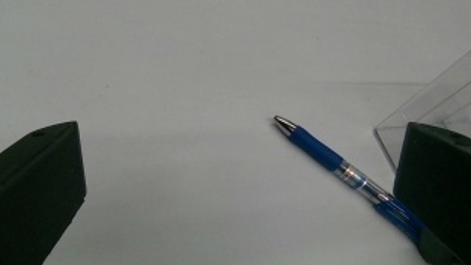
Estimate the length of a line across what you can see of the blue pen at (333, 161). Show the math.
Physical span ≈ 12.1 cm
Edge pixels: (278, 115), (420, 232)
Span in the image = √((420 - 278)² + (232 - 115)²) = 184 px
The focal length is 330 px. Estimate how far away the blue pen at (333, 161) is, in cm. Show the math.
Depth = focal length · physical span / span in the image = 330 · 12.1 / 184 = 21.7 cm
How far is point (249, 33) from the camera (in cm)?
28.2
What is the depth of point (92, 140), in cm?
18.9
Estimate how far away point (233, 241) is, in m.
0.182
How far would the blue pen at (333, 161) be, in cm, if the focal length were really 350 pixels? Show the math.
Depth = focal length · physical span / span in the image = 350 · 12.1 / 184 = 23.0 cm
